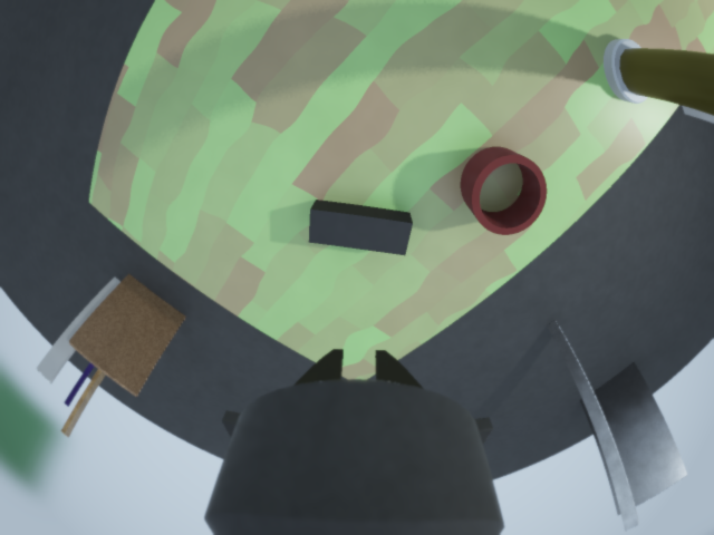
1. If I drew a straight line from the surface at (283,304) to the block at (359,226), how long would it be in m? Reply in plain English.
My estimate is 0.199 meters.
2. What is the range offset of the surface at (479,329) behind the surface at (555,69) in m? Reply in plain English.
It's 1.178 meters farther away.
3. Compute the depth of the block at (359,226) in camera coordinates. [m] Reply in plain English.
About 0.323 meters from the camera.
4. Which is closest to the camera between the surface at (512,132) and the surface at (485,405)? Reply in plain English.
The surface at (512,132) sits closer.
5. Give the 3D distance separating the surface at (485,405) and the surface at (440,128). [m] Reply in plain English.
About 2.160 meters.
6. Depth of the surface at (409,7) from the viewer in m? Reply in plain English.
Looks like 0.208 meters.
7. I'd like the distance from the camera to the surface at (440,128). [m] Reply in plain English.
About 0.284 meters from the camera.
